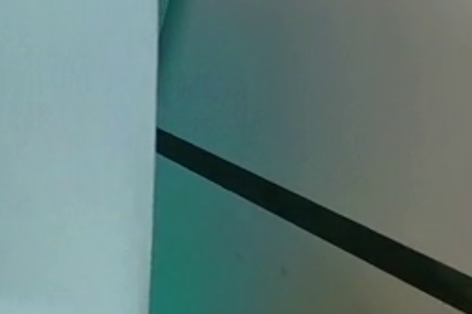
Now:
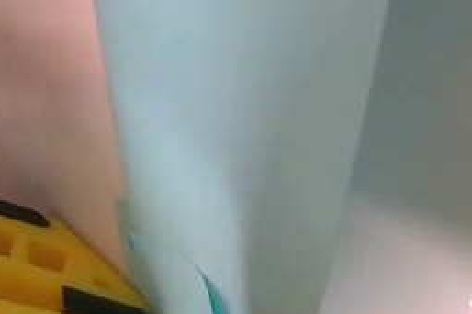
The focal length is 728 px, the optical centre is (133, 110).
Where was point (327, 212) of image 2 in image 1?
out of view
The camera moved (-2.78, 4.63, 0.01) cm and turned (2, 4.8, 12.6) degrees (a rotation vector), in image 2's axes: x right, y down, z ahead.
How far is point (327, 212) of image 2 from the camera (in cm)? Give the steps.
Match in image 1: out of view, so can't triangulate
Depth ≈ 11.6 cm
